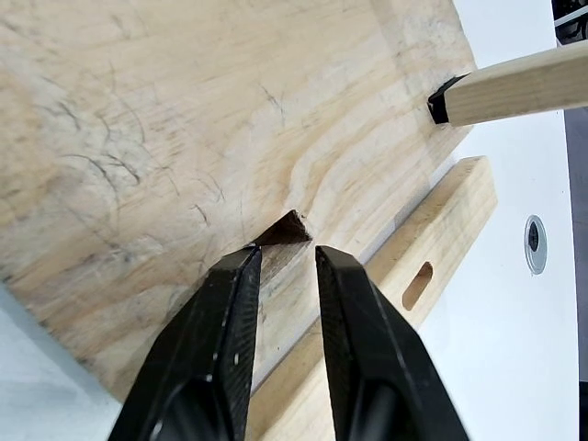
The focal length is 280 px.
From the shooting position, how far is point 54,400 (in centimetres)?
7.7

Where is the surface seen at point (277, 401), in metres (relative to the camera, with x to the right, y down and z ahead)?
(-0.005, 0.058, 0.100)

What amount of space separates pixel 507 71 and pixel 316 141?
104mm

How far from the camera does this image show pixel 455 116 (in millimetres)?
155

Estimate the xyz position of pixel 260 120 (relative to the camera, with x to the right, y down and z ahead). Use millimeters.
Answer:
(-11, -42, 100)

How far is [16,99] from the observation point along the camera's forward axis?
0.219ft

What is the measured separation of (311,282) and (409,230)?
0.067m

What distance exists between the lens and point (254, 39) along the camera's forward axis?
3.88 inches

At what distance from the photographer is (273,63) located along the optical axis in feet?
0.336

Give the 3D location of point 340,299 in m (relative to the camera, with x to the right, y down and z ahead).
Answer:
(0.012, 0.015, 0.066)

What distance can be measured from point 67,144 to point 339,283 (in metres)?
0.078

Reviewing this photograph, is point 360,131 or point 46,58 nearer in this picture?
point 46,58

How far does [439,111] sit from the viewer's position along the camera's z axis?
157 mm

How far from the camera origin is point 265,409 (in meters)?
0.099

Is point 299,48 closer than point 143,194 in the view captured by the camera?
No

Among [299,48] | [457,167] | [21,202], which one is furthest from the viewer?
[457,167]

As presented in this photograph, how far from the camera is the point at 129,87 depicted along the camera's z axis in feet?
0.258

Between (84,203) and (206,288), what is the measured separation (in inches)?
1.53

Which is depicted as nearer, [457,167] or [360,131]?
[360,131]

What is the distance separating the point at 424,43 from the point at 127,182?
0.164 meters

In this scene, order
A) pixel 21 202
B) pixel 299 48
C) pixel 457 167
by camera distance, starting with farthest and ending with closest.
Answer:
pixel 457 167, pixel 299 48, pixel 21 202

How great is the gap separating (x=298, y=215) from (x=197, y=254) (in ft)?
0.130

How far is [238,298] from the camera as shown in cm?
7.0
